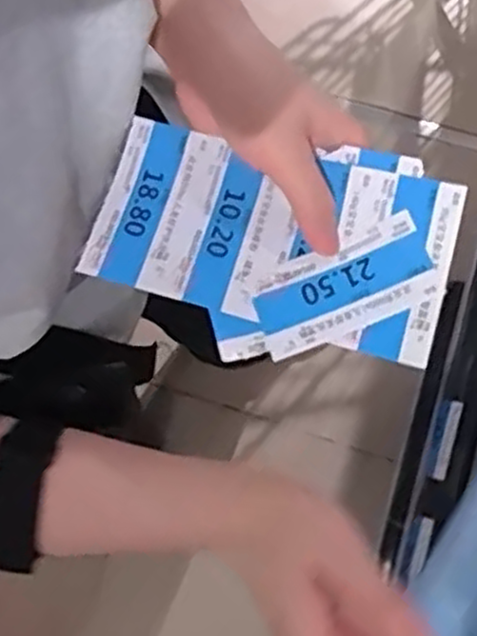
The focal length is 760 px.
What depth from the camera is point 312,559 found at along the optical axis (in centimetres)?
33.6

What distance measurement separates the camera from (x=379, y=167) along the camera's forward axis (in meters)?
0.33

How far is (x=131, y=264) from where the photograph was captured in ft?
1.14

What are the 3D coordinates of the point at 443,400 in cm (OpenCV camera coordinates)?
(21.8, 8.6, 81.1)

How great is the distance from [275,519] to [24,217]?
0.17 meters

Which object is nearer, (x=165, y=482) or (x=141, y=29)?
(x=141, y=29)

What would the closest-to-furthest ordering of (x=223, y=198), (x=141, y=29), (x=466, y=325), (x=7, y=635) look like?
1. (x=141, y=29)
2. (x=223, y=198)
3. (x=466, y=325)
4. (x=7, y=635)

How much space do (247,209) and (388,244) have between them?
0.220 feet

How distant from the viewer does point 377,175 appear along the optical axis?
1.082 feet

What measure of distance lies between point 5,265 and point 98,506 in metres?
0.12

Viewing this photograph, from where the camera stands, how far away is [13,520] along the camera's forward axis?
36.1cm

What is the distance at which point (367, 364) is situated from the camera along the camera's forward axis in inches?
54.23

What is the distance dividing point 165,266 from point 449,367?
0.56 meters

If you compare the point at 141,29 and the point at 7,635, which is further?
the point at 7,635

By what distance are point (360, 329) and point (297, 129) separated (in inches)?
3.58

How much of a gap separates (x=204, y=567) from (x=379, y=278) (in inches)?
42.22

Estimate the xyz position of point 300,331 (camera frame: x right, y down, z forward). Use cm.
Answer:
(2.7, 0.6, 33.5)

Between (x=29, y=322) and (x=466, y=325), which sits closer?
(x=29, y=322)

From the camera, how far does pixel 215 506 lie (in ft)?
1.16

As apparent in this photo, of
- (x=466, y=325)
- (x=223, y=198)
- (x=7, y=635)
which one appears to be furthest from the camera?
(x=7, y=635)

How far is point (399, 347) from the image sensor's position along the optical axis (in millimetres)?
327

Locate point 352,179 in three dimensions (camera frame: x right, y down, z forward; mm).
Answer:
(51, -62, 334)

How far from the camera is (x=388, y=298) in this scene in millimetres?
329
